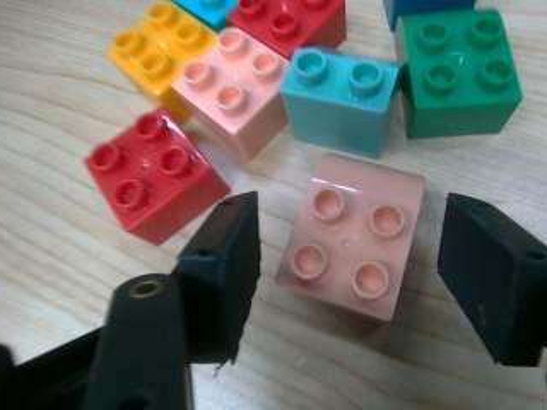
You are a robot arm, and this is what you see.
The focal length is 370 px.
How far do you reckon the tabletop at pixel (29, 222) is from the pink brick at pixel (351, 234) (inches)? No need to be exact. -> 5 inches
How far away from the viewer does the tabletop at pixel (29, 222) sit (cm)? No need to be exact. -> 13 centimeters
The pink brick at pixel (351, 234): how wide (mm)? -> 28 millimeters
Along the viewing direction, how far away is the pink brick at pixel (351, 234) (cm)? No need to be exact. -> 9 centimeters
